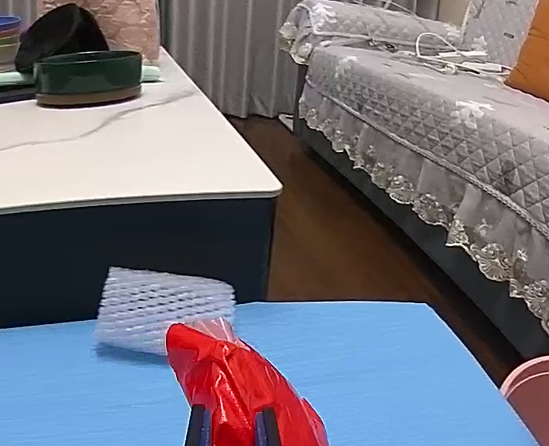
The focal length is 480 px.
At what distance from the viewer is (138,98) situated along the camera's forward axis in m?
0.589

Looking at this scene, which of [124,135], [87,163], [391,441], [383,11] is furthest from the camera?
[383,11]

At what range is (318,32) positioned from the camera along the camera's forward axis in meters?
1.600

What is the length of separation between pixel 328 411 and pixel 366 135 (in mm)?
1068

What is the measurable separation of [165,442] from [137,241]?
0.135 metres

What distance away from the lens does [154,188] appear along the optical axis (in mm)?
313

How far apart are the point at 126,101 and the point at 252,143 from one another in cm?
133.4

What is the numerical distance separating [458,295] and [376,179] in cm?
37.1

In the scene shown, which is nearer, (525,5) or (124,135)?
(124,135)

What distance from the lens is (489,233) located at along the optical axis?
0.811 meters

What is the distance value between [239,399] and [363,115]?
4.042 ft

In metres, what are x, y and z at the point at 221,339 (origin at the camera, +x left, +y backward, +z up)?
(0.017, -0.149, -0.037)

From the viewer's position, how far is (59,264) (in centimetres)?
29.9

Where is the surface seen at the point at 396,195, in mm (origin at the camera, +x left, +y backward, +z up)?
(-291, -1115, 71)

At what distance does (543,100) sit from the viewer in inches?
48.26

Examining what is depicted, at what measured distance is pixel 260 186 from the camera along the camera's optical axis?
13.14 inches

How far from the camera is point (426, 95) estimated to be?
999mm

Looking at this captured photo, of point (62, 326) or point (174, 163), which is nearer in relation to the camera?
point (62, 326)

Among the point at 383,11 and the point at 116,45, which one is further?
the point at 383,11

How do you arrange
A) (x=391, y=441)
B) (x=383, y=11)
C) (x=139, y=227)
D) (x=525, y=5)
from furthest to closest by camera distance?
(x=383, y=11)
(x=525, y=5)
(x=139, y=227)
(x=391, y=441)

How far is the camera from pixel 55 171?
1.094ft

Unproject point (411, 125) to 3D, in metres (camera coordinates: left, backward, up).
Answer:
(-0.315, -1.051, 0.231)

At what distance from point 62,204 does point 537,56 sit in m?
1.466
